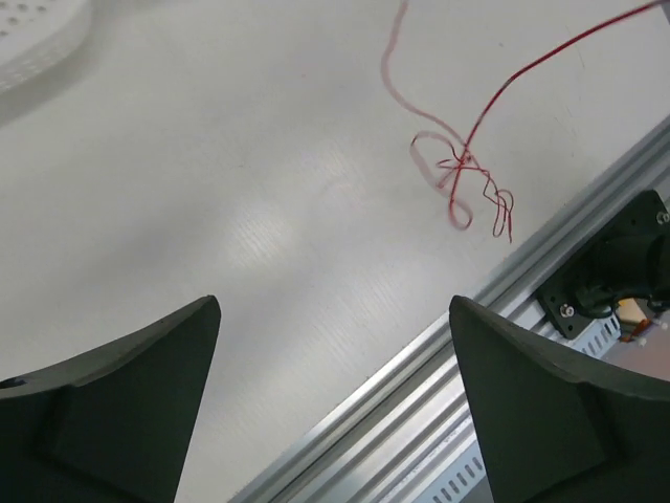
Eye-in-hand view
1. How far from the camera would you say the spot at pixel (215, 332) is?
As far as I can tell, the spot at pixel (215, 332) is 145mm from the camera.
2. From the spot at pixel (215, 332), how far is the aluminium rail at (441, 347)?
Straight-line distance, the spot at pixel (215, 332) to the aluminium rail at (441, 347): 311mm.
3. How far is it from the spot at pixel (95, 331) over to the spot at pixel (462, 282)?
As the crow flies, the spot at pixel (95, 331) to the spot at pixel (462, 282) is 334mm.
